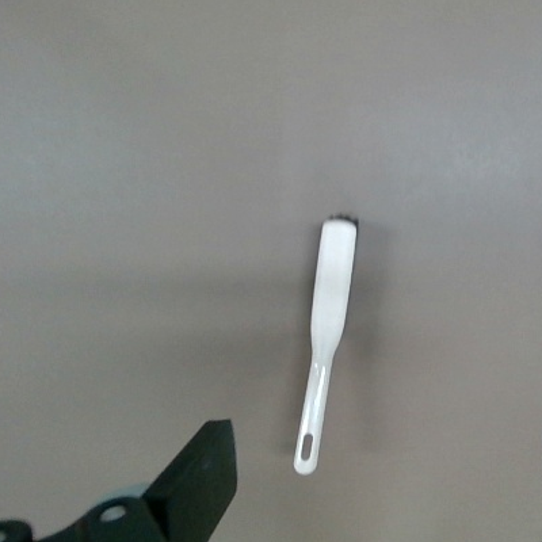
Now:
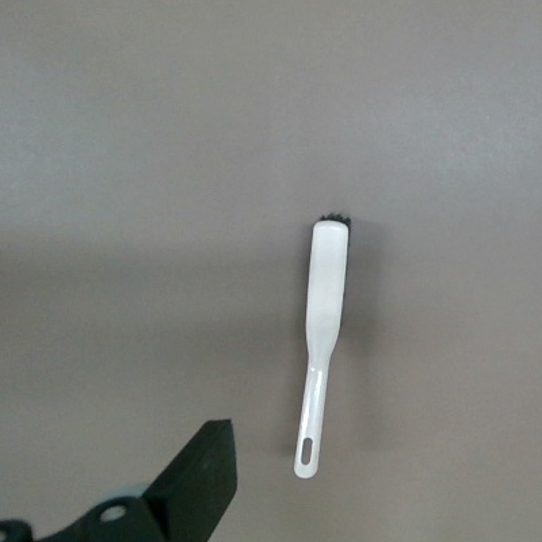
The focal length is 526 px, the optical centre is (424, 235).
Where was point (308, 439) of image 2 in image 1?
[308, 435]
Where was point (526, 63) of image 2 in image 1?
[534, 74]
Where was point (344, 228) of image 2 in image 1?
[352, 228]
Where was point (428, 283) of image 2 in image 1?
[432, 286]
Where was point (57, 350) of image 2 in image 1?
[65, 339]
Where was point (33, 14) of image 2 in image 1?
[60, 12]
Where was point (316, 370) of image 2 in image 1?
[319, 367]
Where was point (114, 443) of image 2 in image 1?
[116, 435]
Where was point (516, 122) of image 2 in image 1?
[523, 131]
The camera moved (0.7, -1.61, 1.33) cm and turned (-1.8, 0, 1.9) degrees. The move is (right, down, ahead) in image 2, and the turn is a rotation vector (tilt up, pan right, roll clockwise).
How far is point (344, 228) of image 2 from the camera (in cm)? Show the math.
In image 1: (352, 228)
Lens distortion: small
With the camera's turn undone = (352, 228) rotated by (1.8, 0, -1.9) degrees = (351, 214)
Shift in y = 214 − 228 = -14 px
Pixels from centre = 214 − 235 = -21 px
Depth = (focal length × move down − pixels from centre × move ahead) / shift = (526 × (-1.61) − (-21) × 1.33) / (-14) = (-846.86 − (-27.93)) / (-14) = -818.93 / (-14) = 58.5 cm
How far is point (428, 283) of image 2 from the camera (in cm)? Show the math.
In image 1: (432, 286)
Lens distortion: small
With the camera's turn undone = (432, 286) rotated by (1.8, 0, -1.9) degrees = (433, 269)
Shift in y = 269 − 283 = -14 px
Pixels from centre = 269 − 235 = 34 px
Depth = (focal length × move down − pixels from centre × move ahead) / shift = (526 × (-1.61) − 34 × 1.33) / (-14) = (-846.86 − 45.22) / (-14) = -892.08 / (-14) = 63.7 cm
